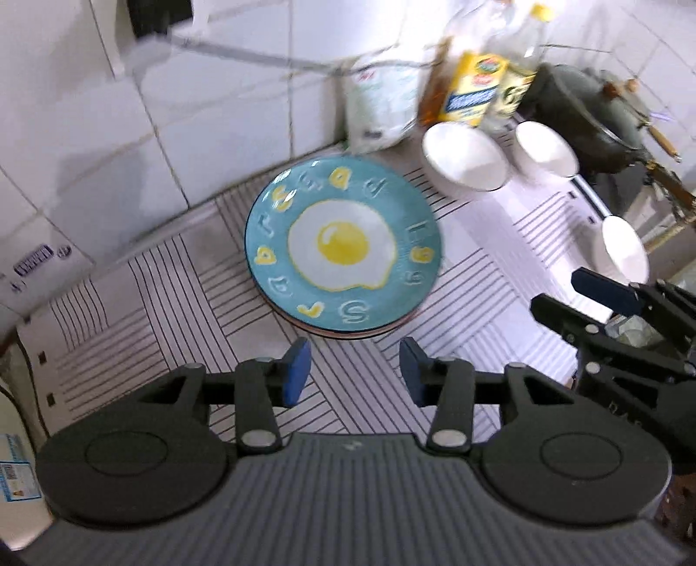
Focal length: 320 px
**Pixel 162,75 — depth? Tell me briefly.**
Maybe 213 millimeters.

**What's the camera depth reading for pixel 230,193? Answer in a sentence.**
That's 371 millimeters.

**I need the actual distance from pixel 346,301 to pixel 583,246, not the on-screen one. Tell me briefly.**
roughly 387 millimeters

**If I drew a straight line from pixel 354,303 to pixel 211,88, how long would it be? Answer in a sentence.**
It's about 265 millimeters.

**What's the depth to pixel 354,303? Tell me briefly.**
Maybe 327 millimeters.

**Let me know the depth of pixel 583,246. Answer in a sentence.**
It's 425 millimeters away.

